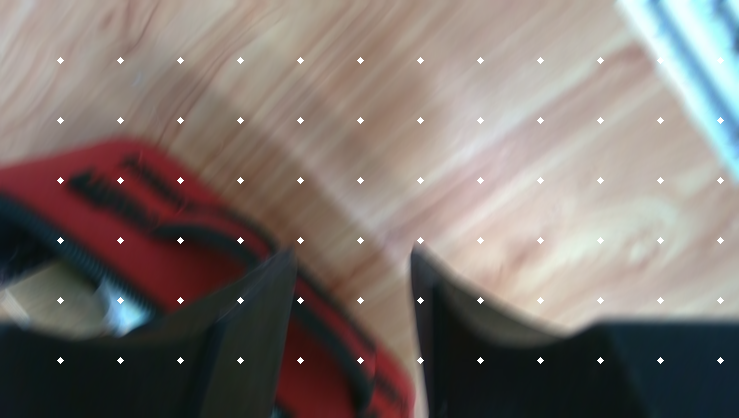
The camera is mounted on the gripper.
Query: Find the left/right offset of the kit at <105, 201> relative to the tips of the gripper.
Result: 0.096 metres left.
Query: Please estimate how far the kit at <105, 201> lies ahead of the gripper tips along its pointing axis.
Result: Approx. 0.014 metres.
